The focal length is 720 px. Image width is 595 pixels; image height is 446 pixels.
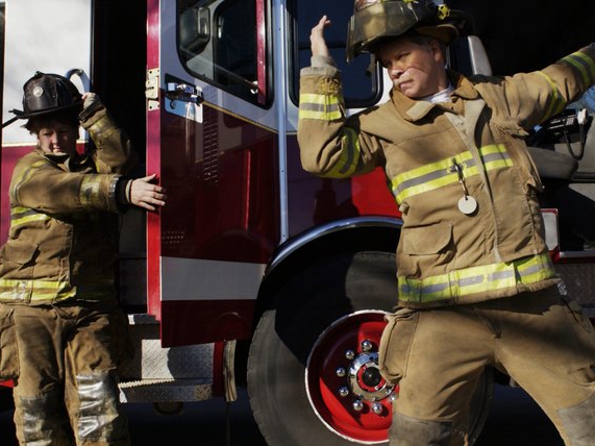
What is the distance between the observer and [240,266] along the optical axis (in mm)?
3220

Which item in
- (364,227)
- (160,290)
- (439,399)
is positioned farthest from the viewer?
(364,227)

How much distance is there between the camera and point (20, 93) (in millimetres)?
3446

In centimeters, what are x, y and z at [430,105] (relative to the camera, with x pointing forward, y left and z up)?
(201, -38, 33)

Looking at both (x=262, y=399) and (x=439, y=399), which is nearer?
(x=439, y=399)

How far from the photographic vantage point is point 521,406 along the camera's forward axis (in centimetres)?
544

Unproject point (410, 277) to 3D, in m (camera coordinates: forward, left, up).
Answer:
(2.01, -0.32, -0.15)

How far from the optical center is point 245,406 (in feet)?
18.9

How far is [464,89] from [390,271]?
1.35m

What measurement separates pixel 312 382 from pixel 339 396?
138mm

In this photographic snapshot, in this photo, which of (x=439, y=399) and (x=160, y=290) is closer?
(x=439, y=399)

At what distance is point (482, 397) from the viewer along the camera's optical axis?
3.08m

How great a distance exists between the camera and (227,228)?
318cm

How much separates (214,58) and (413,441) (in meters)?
2.12

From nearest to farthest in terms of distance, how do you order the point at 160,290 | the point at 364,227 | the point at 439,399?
the point at 439,399, the point at 160,290, the point at 364,227

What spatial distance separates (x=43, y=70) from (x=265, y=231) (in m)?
1.30

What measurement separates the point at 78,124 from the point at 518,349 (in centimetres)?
220

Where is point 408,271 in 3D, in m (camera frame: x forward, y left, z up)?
(2.01, -0.31, -0.14)

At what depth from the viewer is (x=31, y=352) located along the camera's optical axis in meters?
2.87

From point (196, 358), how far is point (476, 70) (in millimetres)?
1963

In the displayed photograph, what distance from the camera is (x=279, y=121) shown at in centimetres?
356

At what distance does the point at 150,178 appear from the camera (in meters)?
2.81

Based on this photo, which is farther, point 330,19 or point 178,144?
point 330,19
